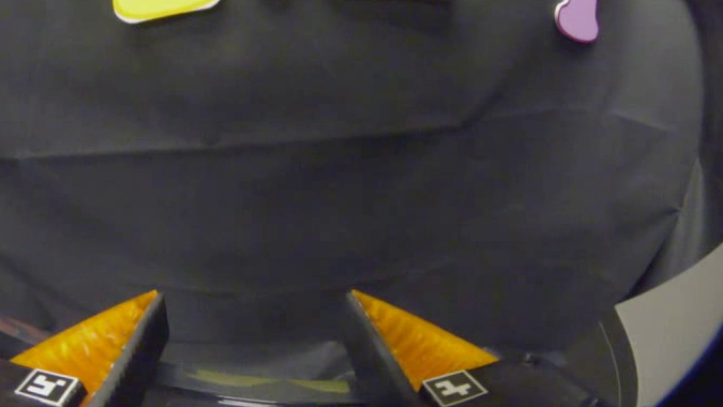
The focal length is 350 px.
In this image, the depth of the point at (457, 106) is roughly 40 cm.
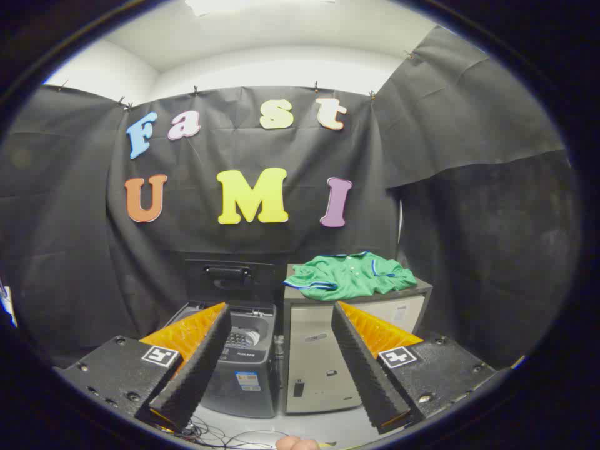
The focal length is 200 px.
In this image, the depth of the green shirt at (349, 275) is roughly 55 cm.
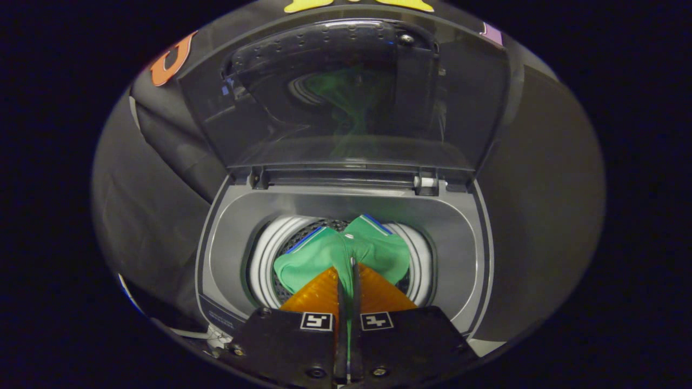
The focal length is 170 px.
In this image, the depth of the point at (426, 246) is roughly 23 cm.
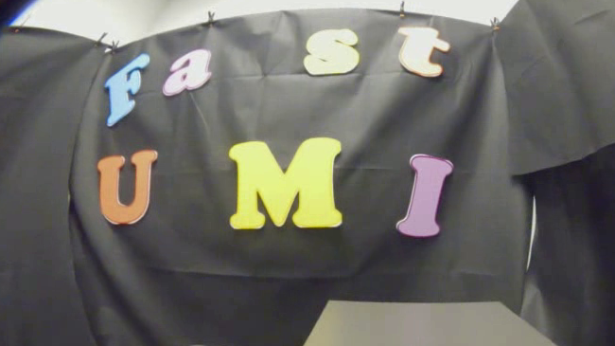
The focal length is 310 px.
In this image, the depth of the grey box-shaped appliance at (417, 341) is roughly 32 cm.
